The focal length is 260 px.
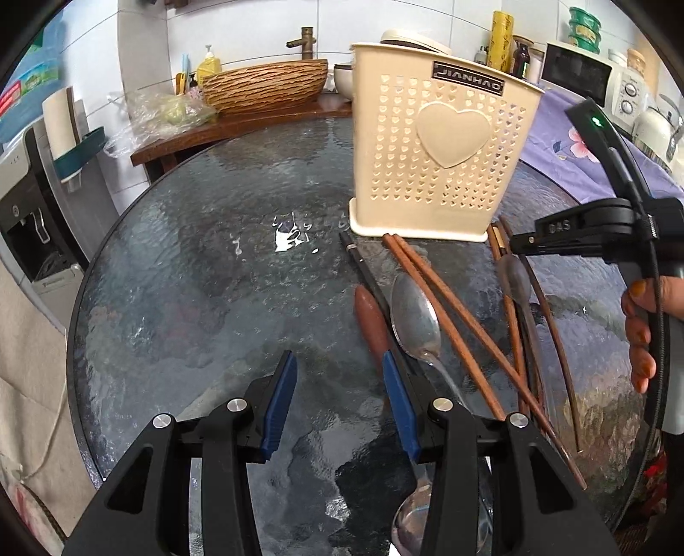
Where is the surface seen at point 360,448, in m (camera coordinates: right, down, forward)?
(0.010, 0.084, 0.119)

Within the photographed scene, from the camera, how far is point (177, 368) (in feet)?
0.466

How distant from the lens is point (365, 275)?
0.619ft

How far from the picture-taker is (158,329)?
0.159 meters

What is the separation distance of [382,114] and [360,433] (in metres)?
0.189

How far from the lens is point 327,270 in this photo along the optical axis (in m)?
0.198

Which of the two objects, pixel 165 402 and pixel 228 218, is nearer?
pixel 165 402

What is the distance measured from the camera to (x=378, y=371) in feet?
0.486

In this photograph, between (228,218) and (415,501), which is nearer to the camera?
(415,501)

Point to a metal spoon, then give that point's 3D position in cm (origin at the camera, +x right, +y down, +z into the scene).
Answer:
[416, 319], at (4.4, 1.9, 14.9)

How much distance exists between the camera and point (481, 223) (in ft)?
0.690

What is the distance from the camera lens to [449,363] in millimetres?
150

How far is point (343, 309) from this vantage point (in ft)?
0.578

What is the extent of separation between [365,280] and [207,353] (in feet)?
0.394

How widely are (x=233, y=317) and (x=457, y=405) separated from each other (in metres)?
0.148

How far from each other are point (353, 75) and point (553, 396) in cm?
25.7

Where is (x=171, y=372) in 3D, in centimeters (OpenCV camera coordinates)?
(-11.1, 5.6, 13.9)

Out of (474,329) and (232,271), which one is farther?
(232,271)
